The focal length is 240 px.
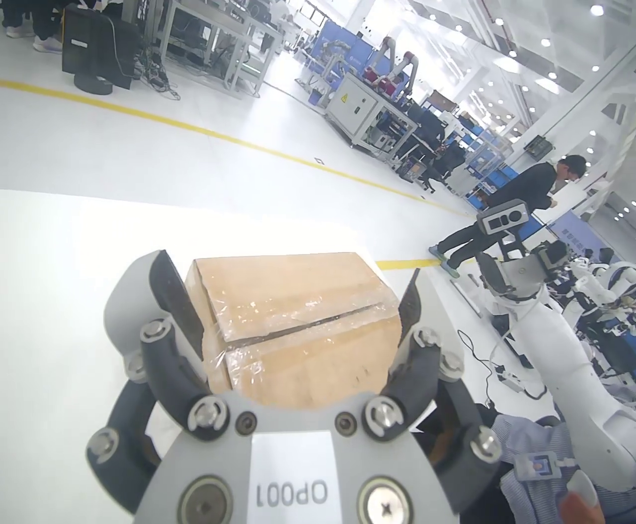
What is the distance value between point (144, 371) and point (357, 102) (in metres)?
5.26

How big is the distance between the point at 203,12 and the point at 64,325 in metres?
3.43

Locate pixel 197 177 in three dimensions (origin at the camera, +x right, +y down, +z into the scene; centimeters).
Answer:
(-72.3, -55.6, 162.5)

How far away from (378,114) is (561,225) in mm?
5257

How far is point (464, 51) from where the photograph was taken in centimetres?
581.3

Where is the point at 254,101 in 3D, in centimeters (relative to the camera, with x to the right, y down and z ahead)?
(-66.6, -220.2, 327.0)

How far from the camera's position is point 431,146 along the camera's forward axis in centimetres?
512.4

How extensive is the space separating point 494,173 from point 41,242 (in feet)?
29.25

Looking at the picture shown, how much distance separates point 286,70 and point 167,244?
6469 mm

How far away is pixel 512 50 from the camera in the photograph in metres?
5.26

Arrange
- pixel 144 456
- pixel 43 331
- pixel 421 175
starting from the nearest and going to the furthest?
pixel 144 456, pixel 43 331, pixel 421 175

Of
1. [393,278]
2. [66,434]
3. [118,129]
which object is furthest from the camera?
[393,278]

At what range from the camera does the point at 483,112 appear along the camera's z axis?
20.928 ft

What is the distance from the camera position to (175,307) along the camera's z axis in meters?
0.09

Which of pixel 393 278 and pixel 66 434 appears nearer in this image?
pixel 66 434

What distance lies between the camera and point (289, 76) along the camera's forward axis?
17.351 feet

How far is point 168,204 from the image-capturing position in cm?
134.7

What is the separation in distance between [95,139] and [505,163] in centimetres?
889.5

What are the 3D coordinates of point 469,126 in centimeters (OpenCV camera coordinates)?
(449.3, -352.6, 610.2)

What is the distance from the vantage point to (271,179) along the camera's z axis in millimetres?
2135

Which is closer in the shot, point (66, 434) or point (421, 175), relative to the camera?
point (66, 434)

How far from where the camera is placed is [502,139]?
6.32 metres
